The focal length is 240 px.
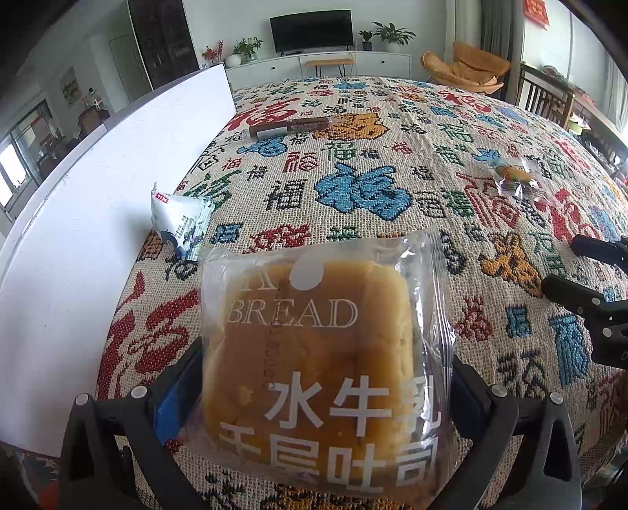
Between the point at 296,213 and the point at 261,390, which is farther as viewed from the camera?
the point at 296,213

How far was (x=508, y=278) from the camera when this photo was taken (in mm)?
119

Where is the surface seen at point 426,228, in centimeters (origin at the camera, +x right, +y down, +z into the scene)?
(7.3, -2.7, 14.9)

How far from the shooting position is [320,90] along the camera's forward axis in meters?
0.36

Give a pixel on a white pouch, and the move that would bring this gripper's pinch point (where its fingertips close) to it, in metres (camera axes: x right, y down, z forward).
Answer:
[181, 224], offset (-0.096, -0.067, 0.018)

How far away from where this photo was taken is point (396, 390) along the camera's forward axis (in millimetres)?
62

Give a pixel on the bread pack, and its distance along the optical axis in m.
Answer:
(314, 365), 0.069 m

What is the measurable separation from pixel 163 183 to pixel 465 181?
28.4 centimetres

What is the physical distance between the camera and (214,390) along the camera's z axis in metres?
0.07

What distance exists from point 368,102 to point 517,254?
0.31 metres

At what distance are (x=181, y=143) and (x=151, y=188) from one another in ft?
0.24

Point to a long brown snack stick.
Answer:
(291,126)

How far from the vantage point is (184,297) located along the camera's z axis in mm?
139

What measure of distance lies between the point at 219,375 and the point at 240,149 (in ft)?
0.82

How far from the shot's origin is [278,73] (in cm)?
200.2

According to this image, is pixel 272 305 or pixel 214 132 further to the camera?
pixel 214 132

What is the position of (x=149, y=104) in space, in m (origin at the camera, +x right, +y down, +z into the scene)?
(-0.157, -0.155, 0.143)

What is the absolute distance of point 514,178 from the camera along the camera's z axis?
0.512 feet

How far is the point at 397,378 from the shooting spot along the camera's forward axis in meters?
0.06

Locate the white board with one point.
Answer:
(98,204)

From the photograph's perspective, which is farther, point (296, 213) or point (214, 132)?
point (214, 132)
